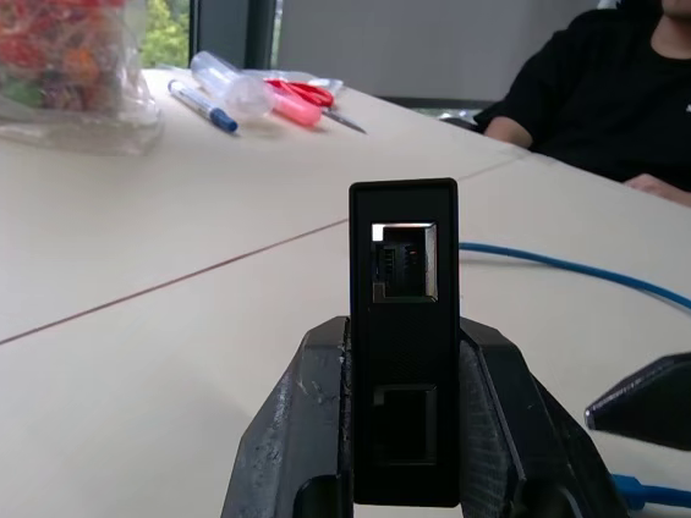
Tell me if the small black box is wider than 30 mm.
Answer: Nope
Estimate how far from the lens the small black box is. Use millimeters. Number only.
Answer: 80
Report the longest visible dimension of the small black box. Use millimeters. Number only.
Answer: 55
